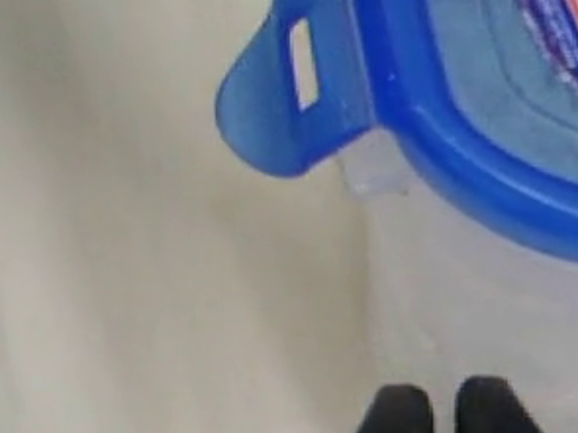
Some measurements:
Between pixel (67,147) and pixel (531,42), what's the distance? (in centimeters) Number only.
23.9
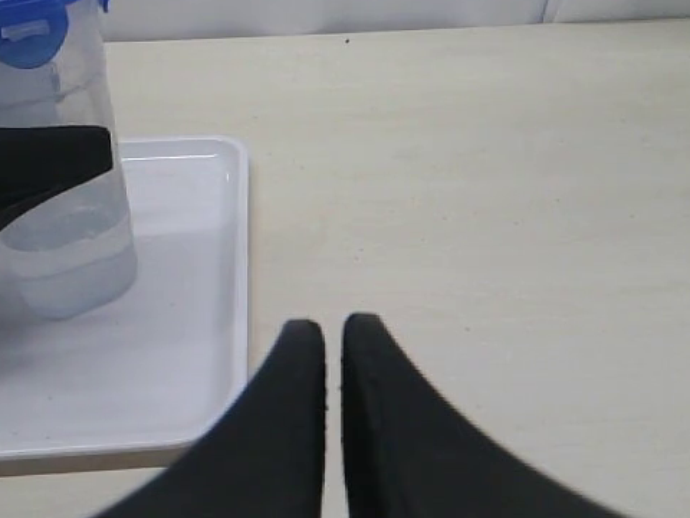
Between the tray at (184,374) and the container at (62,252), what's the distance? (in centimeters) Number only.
9.1
